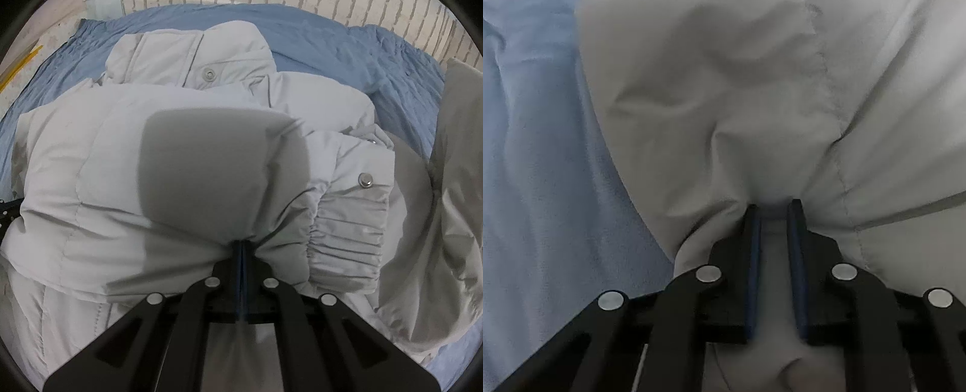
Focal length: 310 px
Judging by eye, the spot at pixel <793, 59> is 92 millimetres from the camera.
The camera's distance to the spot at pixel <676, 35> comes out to 95 millimetres.
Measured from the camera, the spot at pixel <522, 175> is 150 millimetres away.
